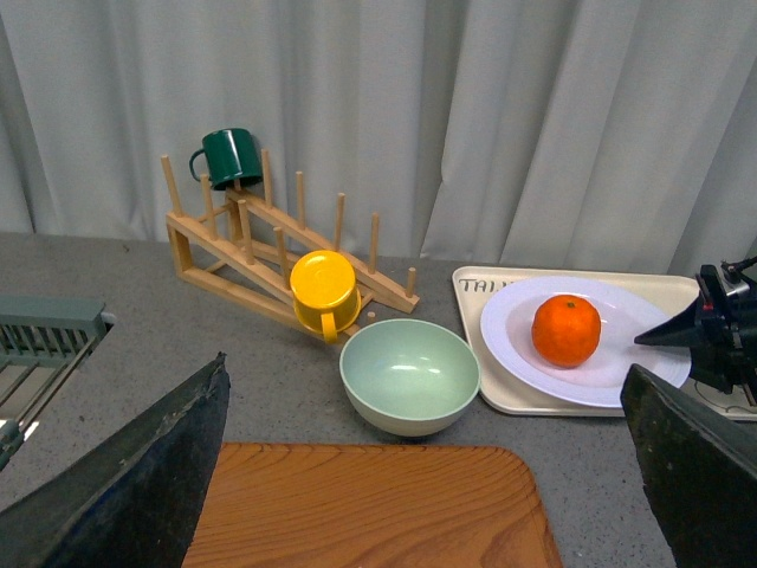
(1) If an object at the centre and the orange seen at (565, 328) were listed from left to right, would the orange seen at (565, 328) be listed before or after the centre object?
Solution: after
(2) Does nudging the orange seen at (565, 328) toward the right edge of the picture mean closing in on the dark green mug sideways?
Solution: no
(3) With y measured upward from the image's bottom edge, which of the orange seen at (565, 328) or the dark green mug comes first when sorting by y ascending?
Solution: the orange
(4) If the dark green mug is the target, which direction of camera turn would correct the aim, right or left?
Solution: left
